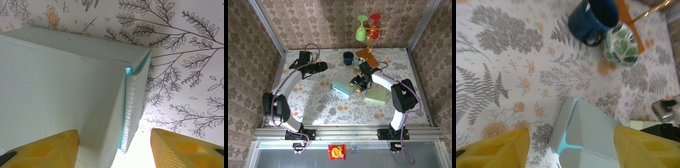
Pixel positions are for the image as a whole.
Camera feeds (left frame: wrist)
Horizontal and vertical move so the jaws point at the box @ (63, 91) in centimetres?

left 3.6, up 2.6

